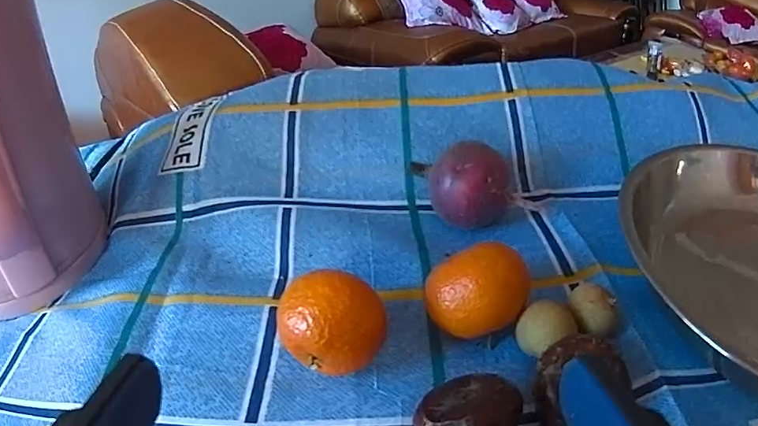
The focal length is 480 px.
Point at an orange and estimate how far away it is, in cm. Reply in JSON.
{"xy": [331, 320], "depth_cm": 18.5}
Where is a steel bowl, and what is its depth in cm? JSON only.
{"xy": [751, 242], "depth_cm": 23.9}
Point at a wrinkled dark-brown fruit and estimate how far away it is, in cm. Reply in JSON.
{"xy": [466, 416], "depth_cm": 14.9}
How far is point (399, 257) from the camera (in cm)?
26.4
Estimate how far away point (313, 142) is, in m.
0.327
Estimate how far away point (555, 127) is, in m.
0.317
